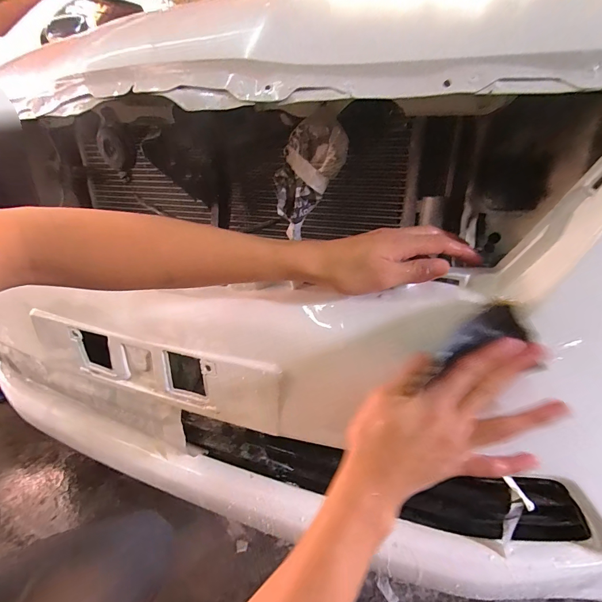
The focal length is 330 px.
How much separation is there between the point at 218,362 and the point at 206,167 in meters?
0.289

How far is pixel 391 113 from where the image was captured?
0.389m

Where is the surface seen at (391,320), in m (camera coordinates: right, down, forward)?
(0.083, 0.018, 0.305)

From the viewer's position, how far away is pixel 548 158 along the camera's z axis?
39.2cm

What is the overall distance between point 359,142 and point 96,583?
668 millimetres

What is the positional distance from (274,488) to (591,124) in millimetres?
582

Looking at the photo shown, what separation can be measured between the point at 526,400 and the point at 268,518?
0.374 metres

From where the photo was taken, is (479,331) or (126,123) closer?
(479,331)

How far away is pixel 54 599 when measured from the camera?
0.413 metres

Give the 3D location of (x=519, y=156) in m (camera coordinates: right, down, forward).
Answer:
(0.261, -0.173, 0.397)

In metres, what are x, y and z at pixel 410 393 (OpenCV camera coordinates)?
(0.088, 0.075, 0.267)

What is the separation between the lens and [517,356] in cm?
26.7

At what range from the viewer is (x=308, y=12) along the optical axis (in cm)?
39.6

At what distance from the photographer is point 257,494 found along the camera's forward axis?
47.1 cm

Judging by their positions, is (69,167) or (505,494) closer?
(505,494)

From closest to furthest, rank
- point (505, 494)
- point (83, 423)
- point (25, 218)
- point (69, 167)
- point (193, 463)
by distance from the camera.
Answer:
point (25, 218) < point (505, 494) < point (193, 463) < point (83, 423) < point (69, 167)

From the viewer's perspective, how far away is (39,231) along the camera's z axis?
257 mm

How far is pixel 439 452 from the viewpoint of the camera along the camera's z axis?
0.261m

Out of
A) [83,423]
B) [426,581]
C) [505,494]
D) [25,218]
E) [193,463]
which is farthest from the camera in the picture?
[83,423]

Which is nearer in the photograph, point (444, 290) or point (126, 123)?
point (444, 290)

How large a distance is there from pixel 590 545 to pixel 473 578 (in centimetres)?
13.5

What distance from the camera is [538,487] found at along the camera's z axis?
0.356 m

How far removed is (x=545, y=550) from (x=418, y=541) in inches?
5.57
